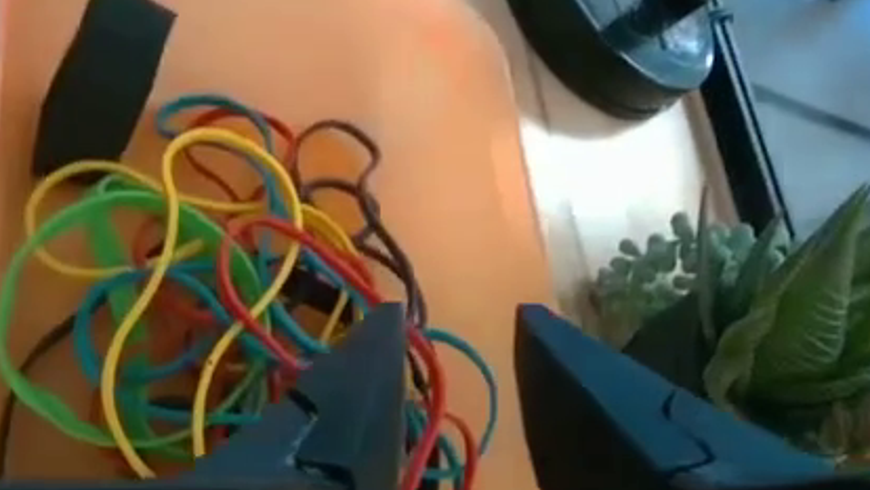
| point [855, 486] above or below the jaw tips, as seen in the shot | below |
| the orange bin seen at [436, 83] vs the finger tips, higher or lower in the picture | higher |
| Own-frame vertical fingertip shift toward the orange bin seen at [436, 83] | up |
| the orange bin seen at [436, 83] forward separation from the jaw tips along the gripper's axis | 5 inches |
